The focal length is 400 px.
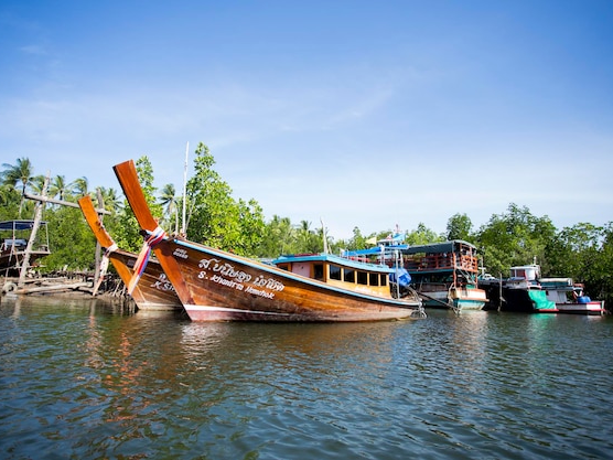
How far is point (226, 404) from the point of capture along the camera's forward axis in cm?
685

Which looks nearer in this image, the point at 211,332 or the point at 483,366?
the point at 483,366

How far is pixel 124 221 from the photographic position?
3156 cm

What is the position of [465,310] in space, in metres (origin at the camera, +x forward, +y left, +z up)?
(37.13, -14.46, -7.34)

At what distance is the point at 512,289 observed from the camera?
4068 centimetres

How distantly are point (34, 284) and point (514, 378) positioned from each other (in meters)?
34.6

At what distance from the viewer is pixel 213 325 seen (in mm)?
16367

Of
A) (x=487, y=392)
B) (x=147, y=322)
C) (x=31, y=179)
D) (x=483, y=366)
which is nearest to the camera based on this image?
(x=487, y=392)

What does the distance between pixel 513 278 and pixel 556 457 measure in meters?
40.9

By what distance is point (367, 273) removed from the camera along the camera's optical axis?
21833mm

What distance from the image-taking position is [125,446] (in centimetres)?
503

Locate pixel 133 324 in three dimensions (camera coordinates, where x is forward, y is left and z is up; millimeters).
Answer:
(16446, 7117, -3916)

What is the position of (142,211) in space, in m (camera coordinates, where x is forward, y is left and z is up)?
(14.83, 6.08, 0.69)

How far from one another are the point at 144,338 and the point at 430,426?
9793 millimetres

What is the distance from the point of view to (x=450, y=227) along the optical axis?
6712cm

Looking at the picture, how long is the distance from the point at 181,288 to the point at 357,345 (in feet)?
25.8

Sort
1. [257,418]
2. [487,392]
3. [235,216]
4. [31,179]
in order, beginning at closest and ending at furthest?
[257,418] → [487,392] → [235,216] → [31,179]

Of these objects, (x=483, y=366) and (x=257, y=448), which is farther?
(x=483, y=366)

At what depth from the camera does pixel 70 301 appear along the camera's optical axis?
27.6 m

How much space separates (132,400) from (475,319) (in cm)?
2591

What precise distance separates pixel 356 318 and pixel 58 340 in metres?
13.3

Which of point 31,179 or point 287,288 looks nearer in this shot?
point 287,288

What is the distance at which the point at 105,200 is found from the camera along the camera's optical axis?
56.4 metres
